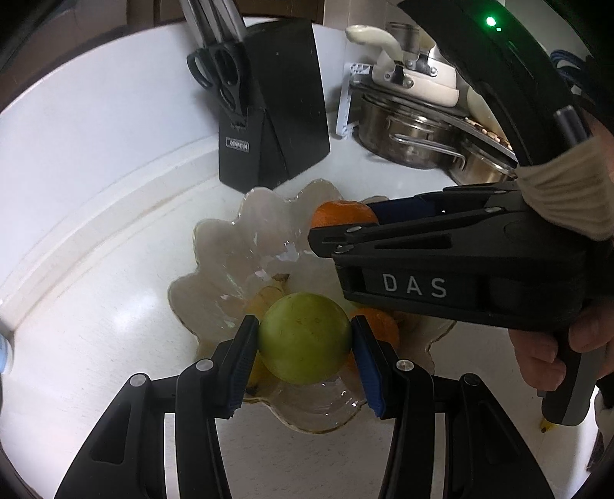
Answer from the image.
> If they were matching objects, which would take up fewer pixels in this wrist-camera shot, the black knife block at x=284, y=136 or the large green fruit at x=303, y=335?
the black knife block
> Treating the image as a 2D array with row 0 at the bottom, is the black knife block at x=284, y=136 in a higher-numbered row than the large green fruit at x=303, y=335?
yes
